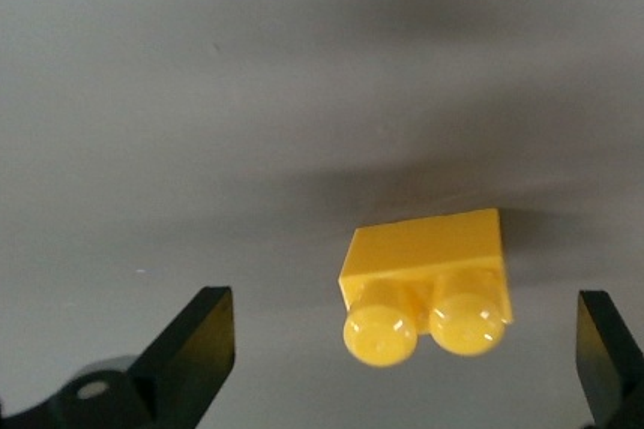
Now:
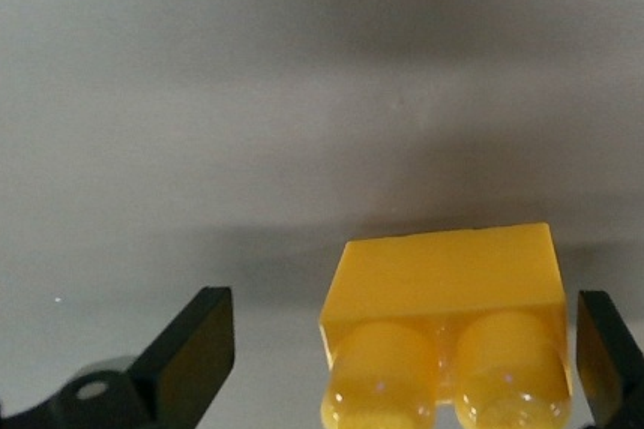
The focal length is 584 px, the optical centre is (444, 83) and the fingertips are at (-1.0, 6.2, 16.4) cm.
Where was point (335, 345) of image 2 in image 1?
[352, 295]
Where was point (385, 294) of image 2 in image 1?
[385, 263]
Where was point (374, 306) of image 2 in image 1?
[377, 270]
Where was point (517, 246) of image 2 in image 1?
[474, 226]
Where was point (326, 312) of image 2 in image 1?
[343, 274]
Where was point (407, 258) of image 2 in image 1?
[397, 237]
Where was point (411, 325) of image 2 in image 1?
[402, 280]
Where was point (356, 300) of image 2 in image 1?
[363, 266]
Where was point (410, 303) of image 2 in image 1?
[401, 266]
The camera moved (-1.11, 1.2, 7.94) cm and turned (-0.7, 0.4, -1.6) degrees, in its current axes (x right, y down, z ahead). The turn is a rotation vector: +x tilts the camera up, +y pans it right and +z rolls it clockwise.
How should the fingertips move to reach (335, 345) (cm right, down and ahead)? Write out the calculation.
In image 1: (352, 295)
Lens distortion: small
Without the rotation = (352, 295) rotated by (0.7, -0.4, 1.6) degrees = (342, 285)
Disparity in y = 285 - 345 = -60 px
Pixels from centre = 285 - 83 = 202 px
Depth = (focal length * move down - pixels from centre * move ahead) / disparity = (584 * 1.2 - 202 * 7.94) / (-60) = (700.8 - 1603.88) / (-60) = -903.08 / (-60) = 15.1 cm
Right of the camera = (x - centre x) * depth / focal length = (335 - 444) * 15.1 / 584 = -2.8 cm
Down from the camera = (y - centre y) * depth / focal length = (345 - 83) * 15.1 / 584 = 6.8 cm
Offset = (right, down, depth) - fingertips = (-2.8, 6.8, 15.1) - (-1.0, 6.2, 16.4) = (-1.8, 0.6, -1.3) cm
Between the fingers? yes
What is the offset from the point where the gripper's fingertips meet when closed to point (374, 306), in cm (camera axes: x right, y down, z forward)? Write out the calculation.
In image 1: (377, 270)
Lens distortion: small
Without the rotation = (377, 270) rotated by (0.7, -0.4, 1.6) degrees = (368, 260)
Disparity in y = 260 - 306 = -46 px
Pixels from centre = 260 - 83 = 177 px
Depth = (focal length * move down - pixels from centre * move ahead) / disparity = (584 * 1.2 - 177 * 7.94) / (-46) = (700.8 - 1405.38) / (-46) = -704.58 / (-46) = 15.3 cm
Right of the camera = (x - centre x) * depth / focal length = (374 - 444) * 15.3 / 584 = -1.8 cm
Down from the camera = (y - centre y) * depth / focal length = (306 - 83) * 15.3 / 584 = 5.8 cm
Offset = (right, down, depth) - fingertips = (-1.8, 5.8, 15.3) - (-1.0, 6.2, 16.4) = (-0.8, -0.4, -1.1) cm
Between the fingers? yes
